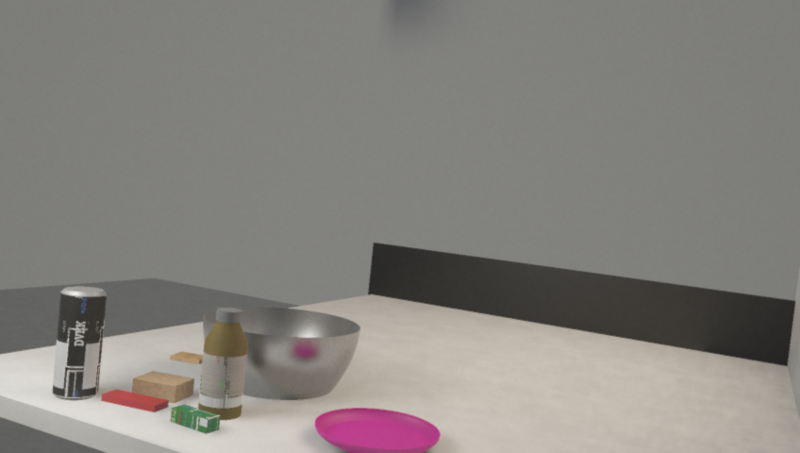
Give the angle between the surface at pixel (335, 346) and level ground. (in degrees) 84 deg
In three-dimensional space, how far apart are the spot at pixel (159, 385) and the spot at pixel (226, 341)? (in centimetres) 13 centimeters
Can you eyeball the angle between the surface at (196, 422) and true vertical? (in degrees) 1 deg
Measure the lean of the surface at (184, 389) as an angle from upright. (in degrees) 1 deg
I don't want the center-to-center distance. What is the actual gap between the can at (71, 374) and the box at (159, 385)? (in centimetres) 4 centimeters
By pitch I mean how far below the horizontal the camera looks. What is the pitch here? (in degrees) 2 deg
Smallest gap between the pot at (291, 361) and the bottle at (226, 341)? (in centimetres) 3 centimeters
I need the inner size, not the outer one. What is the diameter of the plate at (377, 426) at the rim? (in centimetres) 15 centimeters
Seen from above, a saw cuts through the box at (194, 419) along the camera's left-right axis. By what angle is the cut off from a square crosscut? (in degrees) 60 deg
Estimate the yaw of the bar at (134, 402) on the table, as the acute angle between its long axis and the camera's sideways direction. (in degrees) 18 deg
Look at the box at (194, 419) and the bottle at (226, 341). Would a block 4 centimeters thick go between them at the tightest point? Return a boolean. false
